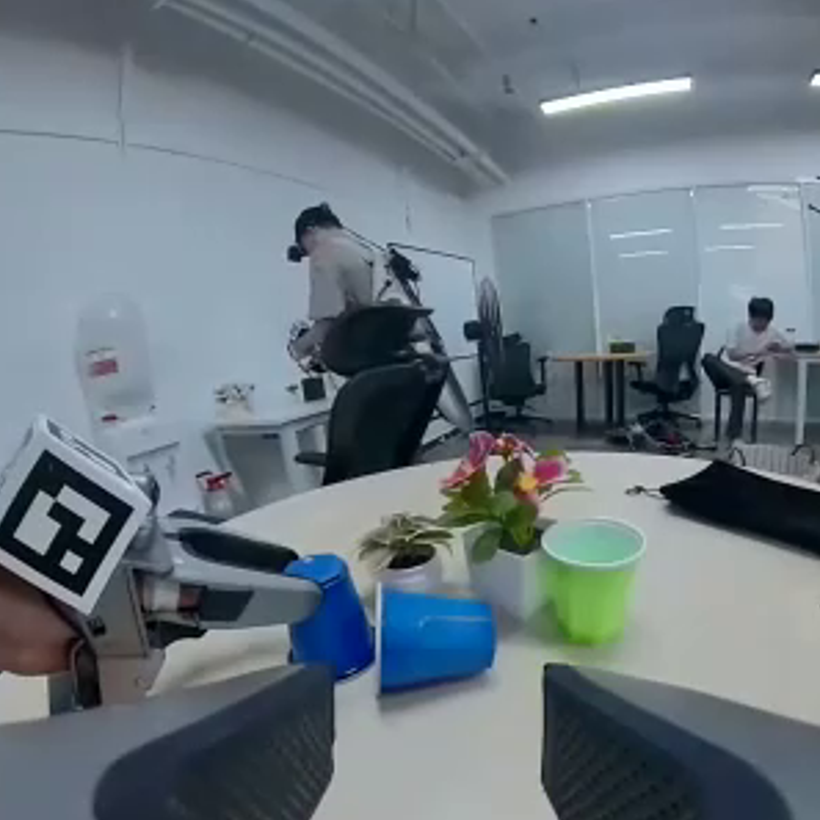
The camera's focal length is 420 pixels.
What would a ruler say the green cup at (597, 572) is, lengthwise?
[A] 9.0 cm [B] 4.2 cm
[A]

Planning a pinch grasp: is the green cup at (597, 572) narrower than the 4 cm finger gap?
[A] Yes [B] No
[B]

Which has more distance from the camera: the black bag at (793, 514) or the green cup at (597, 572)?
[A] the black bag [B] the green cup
[A]

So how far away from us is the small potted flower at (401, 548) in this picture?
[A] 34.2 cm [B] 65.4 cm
[A]

